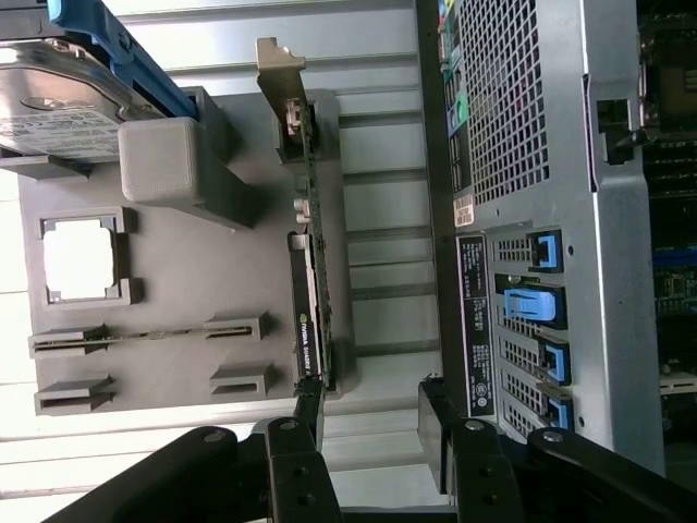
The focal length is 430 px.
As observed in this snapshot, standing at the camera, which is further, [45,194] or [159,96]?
[45,194]

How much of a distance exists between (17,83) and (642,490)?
0.224 meters

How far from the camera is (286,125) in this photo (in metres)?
0.249

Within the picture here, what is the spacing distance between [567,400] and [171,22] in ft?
1.071

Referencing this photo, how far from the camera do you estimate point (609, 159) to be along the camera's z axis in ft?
0.425

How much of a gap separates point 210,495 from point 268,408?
0.218 meters

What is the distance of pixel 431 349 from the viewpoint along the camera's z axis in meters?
0.300

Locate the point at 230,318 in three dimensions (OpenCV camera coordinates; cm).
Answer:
(-7.9, 3.5, 29.0)

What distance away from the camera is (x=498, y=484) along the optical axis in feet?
0.260

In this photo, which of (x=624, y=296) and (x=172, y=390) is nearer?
(x=624, y=296)

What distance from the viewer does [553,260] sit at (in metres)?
0.152

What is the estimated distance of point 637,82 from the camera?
129 mm

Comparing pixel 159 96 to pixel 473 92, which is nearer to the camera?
pixel 159 96

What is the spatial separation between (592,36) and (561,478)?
125mm

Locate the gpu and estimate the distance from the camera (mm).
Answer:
(307, 272), 217 mm

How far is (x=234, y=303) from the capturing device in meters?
0.290

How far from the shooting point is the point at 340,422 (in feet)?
0.985

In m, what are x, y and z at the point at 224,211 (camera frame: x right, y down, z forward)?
(-0.061, -0.028, 0.215)
